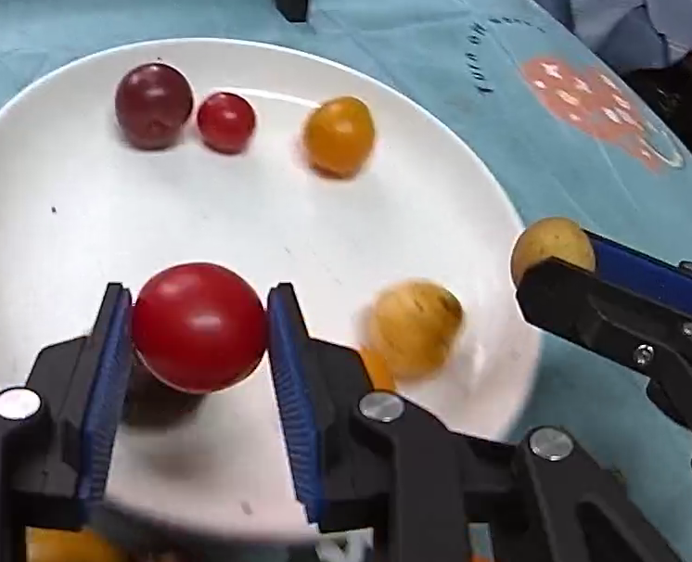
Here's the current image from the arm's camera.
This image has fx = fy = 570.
Query: What is the distance between the camera and point (313, 145)?
[A] 101 cm [B] 53 cm [C] 28 cm [D] 192 cm
Result: [C]
Query: For this image, determine the depth of point (17, 302).
[A] 19 cm [B] 29 cm [C] 44 cm
Result: [A]
Query: which is deeper point (278, 301) or point (417, 426)
[A] point (417, 426) [B] point (278, 301)
Result: [B]
Query: quick q: point (22, 399) under 5 cm from the cam?
[A] No [B] Yes
Result: [A]
Query: Find the real distance, not the image one, between point (313, 145) and point (384, 470).
[A] 22 cm [B] 37 cm
Result: [A]
Query: Who is nearer to the camera, point (89, 161) or point (384, 470)?
[A] point (89, 161) [B] point (384, 470)
Result: [B]
Query: Distance between point (278, 301) and point (89, 161) please
[A] 17 cm [B] 37 cm
Result: [A]
